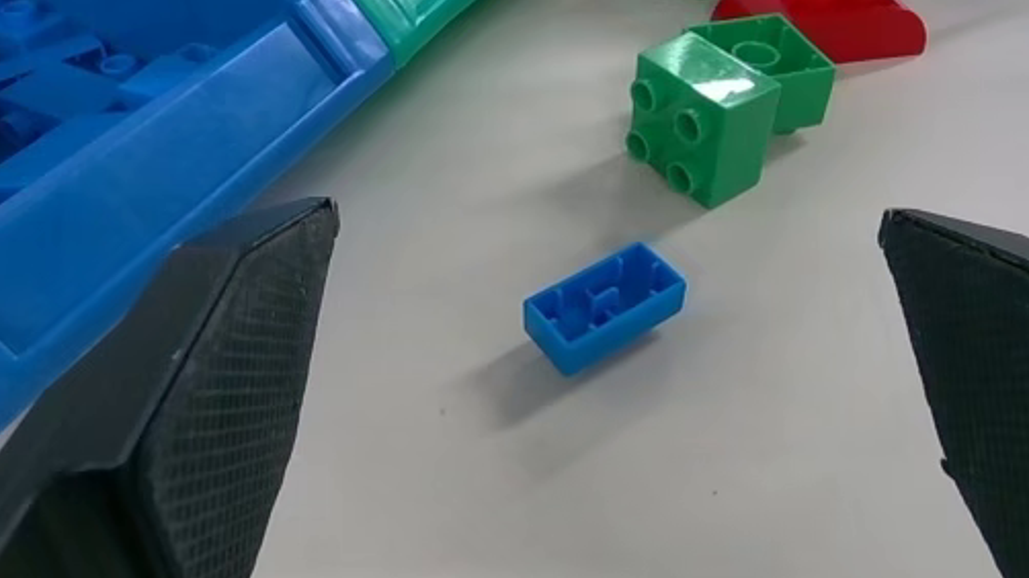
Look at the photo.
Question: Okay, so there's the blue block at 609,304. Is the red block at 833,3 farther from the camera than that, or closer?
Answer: Farther

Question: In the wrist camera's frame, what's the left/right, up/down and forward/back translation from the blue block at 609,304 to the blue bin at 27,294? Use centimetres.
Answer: Left: 10.3 cm / up: 0.6 cm / back: 3.0 cm

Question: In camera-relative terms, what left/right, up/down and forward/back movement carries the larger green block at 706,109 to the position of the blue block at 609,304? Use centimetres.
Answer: Left: 2.5 cm / down: 4.3 cm / back: 2.5 cm

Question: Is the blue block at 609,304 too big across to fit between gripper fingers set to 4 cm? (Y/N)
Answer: N

